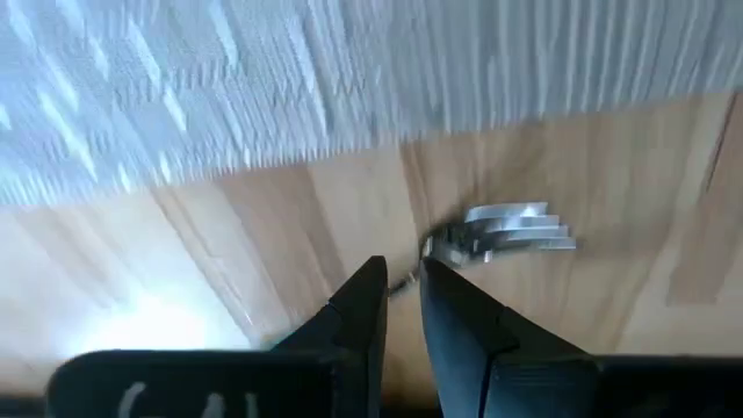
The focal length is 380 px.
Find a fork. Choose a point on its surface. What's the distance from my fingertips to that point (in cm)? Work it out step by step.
Where the fingertips would meet: at (409, 279), depth ≈ 11.0 cm
Fork: at (502, 229), depth ≈ 15.6 cm
Forward = object depth - fingertip depth = 15.6 - 11.0 = 4.6 cm
Right of the fingertips ≈ 4.3 cm
Down from the fingertips ≈ -1.2 cm
Total distance = sqrt(forward^2 + right^2 + down^2) = sqrt(4.6^2 + 4.3^2 + (-1.2)^2) = 6.4 cm
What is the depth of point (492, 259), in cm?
16.8
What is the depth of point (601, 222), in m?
0.145
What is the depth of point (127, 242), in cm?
18.6
